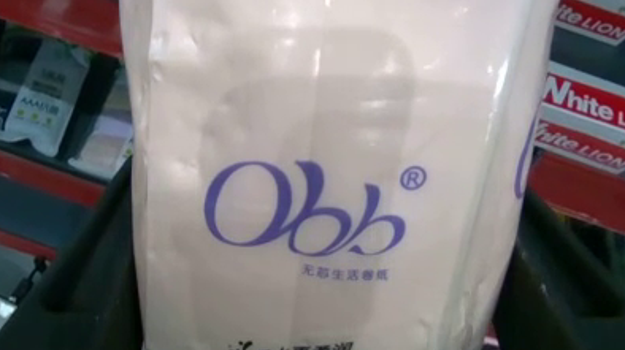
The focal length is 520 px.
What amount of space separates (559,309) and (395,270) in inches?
1.00

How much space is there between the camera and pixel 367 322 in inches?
3.54

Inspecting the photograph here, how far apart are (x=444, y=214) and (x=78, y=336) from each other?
59mm

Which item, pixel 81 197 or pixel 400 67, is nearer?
pixel 400 67

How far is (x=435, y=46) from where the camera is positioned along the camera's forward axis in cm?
7.5

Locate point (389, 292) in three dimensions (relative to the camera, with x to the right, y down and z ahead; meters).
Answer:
(0.013, 0.020, 0.088)

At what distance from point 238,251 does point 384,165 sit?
27mm

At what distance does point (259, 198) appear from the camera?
0.08 m

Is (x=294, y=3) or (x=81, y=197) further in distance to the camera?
(x=81, y=197)

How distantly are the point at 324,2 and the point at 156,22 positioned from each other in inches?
0.94

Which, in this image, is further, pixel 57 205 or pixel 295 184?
pixel 57 205

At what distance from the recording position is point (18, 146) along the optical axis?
2.257 ft

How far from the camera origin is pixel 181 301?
8.6 cm

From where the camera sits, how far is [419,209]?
3.30 inches

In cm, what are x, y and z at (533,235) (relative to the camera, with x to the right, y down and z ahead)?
(4.1, 1.1, 10.0)

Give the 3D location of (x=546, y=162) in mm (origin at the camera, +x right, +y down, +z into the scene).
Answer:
(161, -8, 372)

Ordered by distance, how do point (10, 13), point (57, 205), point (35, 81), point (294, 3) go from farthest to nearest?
point (57, 205) > point (35, 81) > point (10, 13) > point (294, 3)

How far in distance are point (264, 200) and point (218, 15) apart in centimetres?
2.8

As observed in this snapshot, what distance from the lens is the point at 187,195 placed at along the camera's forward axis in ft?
0.26

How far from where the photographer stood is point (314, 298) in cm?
8.7

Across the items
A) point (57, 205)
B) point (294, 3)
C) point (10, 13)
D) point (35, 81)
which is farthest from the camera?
point (57, 205)

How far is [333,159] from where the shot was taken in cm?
7.8

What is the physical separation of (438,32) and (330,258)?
0.125 ft
